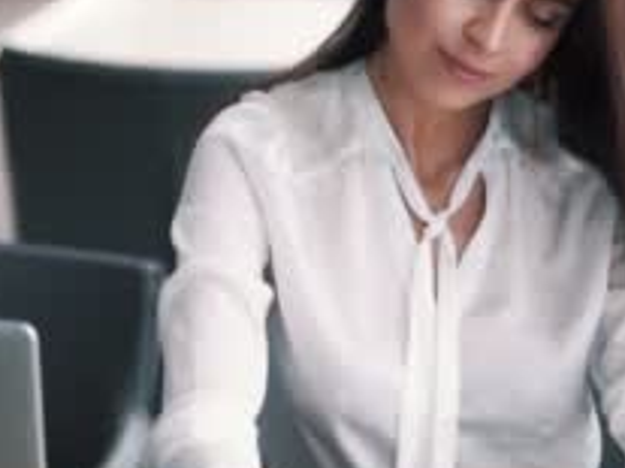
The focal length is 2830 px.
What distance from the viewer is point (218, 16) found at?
4.57 metres

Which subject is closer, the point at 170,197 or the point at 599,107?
the point at 599,107

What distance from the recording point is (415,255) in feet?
7.83

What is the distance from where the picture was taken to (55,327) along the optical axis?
278 centimetres

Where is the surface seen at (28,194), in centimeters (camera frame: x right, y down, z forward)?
(-37, -5, 367)

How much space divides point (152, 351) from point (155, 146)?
832mm

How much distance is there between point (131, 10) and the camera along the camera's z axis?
4.63m

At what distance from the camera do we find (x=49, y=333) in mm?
2783

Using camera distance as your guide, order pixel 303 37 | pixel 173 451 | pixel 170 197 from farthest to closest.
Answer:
pixel 303 37
pixel 170 197
pixel 173 451

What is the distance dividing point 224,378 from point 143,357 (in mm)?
522

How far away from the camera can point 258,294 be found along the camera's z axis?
2299 millimetres

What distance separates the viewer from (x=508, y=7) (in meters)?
2.26

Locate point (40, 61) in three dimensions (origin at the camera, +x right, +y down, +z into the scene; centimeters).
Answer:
(-35, -22, 360)

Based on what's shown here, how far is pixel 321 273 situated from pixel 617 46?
315mm

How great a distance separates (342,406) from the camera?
240cm

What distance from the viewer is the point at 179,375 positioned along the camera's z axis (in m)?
2.24

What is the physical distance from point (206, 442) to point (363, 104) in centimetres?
41

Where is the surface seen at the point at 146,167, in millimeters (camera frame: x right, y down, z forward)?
(-210, -84, 3576)

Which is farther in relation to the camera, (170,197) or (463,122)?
(170,197)

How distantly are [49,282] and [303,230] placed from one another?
1.56 ft

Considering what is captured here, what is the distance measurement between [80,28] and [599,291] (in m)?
2.19

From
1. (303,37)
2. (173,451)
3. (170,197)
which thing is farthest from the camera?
(303,37)
